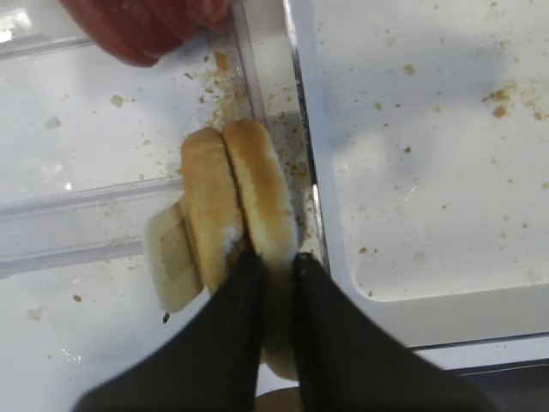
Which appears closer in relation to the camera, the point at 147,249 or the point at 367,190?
the point at 147,249

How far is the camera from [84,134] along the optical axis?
196 millimetres

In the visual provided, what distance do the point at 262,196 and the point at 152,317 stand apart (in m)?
0.145

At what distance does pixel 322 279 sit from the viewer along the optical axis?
0.099 meters

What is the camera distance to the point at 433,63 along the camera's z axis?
17.5 cm

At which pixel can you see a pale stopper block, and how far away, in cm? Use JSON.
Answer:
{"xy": [167, 258], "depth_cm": 14.8}

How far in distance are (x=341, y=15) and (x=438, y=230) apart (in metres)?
0.108

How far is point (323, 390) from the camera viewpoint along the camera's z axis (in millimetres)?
62

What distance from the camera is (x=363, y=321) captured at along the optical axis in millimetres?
81

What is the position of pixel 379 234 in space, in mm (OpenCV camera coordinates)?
(50, 23, 203)

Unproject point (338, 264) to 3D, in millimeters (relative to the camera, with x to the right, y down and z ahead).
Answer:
(31, 39, 209)

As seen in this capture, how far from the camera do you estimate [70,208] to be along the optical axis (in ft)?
0.685

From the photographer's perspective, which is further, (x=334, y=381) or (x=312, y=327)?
(x=312, y=327)

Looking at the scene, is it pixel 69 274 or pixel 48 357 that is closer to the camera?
pixel 69 274

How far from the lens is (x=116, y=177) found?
20.2 cm

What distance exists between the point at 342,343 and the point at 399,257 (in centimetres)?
14.4

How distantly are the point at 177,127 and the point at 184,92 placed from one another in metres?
0.016

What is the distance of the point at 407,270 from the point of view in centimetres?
20.9
